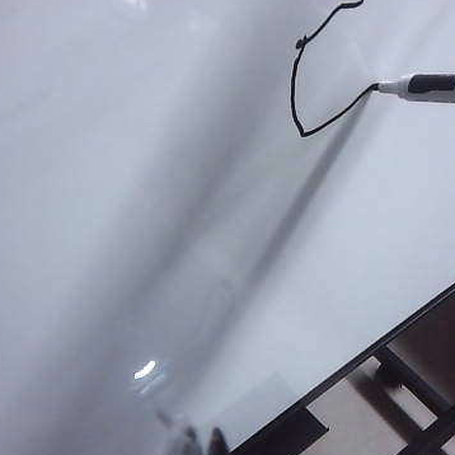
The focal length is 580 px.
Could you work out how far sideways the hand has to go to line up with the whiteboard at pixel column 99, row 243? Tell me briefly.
I'd say 0.070 metres to the left.
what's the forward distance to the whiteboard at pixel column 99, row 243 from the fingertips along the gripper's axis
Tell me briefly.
About 0.178 metres, forward only.
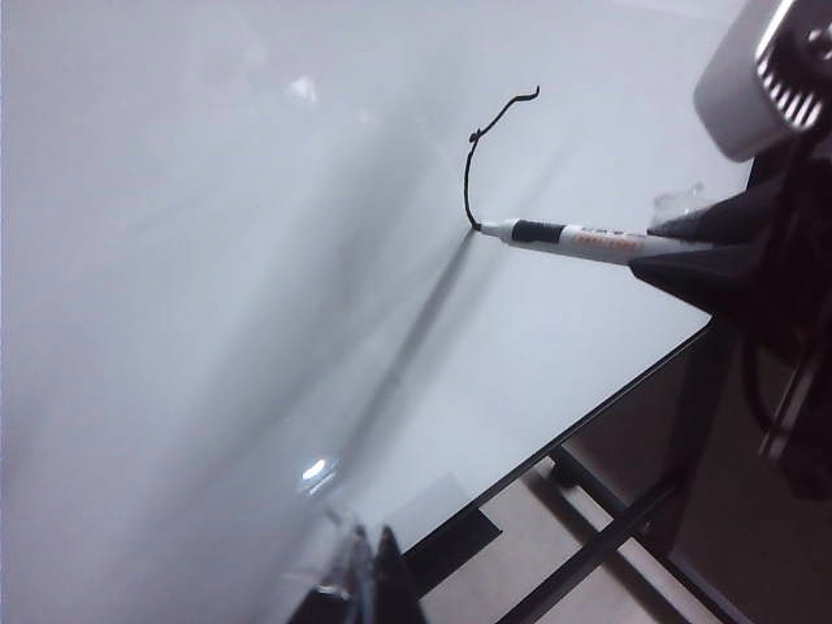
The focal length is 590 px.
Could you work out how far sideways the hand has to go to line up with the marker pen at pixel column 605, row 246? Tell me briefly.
I'd say 0.087 metres to the right.
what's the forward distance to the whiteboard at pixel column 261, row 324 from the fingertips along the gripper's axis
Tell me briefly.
About 0.179 metres, forward only.
